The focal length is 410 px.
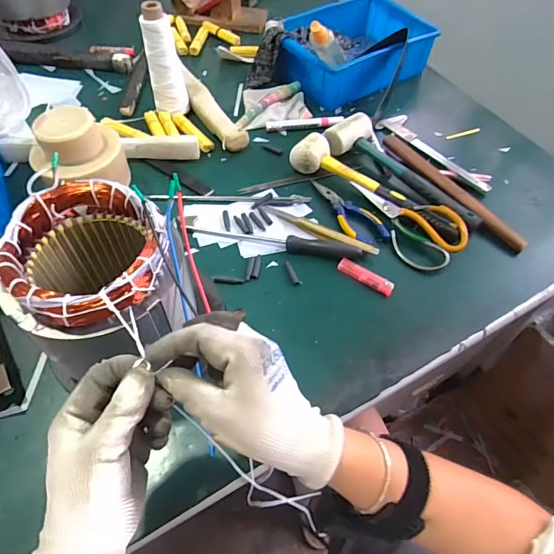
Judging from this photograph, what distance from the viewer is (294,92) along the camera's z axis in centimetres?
78.7

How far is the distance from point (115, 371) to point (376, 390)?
0.960 ft

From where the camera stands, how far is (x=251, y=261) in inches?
22.08

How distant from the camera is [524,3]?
1159mm

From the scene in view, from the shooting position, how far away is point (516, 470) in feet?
3.718

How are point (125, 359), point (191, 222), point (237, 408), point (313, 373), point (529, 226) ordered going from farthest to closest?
point (529, 226), point (191, 222), point (313, 373), point (125, 359), point (237, 408)

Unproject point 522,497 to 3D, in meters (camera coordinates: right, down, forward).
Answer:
(0.197, 0.178, 0.319)

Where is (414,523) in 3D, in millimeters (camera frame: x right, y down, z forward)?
(103, 185, 301)

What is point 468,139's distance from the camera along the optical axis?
3.383 feet

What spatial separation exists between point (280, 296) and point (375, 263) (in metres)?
0.154

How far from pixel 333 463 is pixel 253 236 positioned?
373 mm

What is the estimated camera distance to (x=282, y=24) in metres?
0.796

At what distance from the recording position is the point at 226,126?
69.2cm

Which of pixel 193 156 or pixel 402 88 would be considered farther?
pixel 402 88

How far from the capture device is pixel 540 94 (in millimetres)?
1198

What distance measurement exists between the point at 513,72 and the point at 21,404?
1.536 m

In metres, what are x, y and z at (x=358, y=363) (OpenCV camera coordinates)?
(0.098, 0.104, 0.487)

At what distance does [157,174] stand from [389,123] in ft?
1.423

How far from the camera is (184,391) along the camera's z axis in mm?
283

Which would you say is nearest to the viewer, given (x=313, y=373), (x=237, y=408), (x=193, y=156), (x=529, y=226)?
(x=237, y=408)

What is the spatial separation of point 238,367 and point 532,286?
0.489 meters

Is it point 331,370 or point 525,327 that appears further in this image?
point 525,327

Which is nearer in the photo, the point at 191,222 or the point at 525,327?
the point at 191,222
